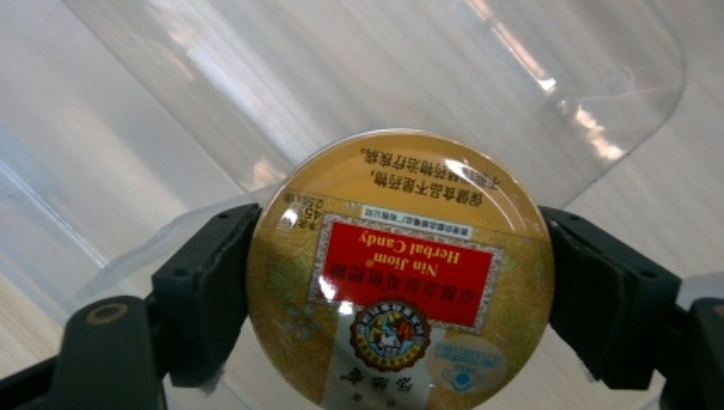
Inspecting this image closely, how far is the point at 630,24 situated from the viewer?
151 millimetres

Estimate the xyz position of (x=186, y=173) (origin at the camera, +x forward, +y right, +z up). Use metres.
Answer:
(0.167, -0.079, 0.014)

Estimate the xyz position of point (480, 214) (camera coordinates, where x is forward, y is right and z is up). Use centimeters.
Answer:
(7.0, 2.3, -0.2)

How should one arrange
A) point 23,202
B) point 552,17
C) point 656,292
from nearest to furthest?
point 656,292, point 552,17, point 23,202

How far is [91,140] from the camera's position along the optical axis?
0.549 ft

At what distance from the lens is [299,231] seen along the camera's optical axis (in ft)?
0.23

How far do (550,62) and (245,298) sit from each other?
151 millimetres

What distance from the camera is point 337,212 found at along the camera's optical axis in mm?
70

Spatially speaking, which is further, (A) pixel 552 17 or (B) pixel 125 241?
(B) pixel 125 241

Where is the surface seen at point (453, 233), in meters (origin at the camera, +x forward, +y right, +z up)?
(0.070, 0.017, -0.005)

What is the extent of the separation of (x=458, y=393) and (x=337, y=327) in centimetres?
2.9

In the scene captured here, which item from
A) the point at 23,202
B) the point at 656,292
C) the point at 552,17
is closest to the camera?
the point at 656,292

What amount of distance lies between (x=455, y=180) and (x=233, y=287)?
0.160ft

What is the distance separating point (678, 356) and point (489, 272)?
0.03m

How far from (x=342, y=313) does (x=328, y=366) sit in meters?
0.01

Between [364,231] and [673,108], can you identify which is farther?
[673,108]

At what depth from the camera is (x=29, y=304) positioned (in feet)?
0.59

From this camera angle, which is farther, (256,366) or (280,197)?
(256,366)

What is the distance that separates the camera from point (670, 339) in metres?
0.06

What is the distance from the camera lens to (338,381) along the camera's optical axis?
0.244ft

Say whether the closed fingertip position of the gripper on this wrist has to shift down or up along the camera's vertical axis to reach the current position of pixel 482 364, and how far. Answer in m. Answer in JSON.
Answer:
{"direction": "down", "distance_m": 0.026}

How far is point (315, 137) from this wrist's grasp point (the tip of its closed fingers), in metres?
0.07

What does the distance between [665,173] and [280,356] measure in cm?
17.5

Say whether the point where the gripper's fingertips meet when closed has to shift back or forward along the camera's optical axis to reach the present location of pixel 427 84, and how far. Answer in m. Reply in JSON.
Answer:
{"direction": "forward", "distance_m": 0.045}

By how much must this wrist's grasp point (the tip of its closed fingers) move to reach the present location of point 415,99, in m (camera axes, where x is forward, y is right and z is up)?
(0.046, 0.014, 0.051)

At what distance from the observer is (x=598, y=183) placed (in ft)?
0.53

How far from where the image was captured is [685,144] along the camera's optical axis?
6.18 inches
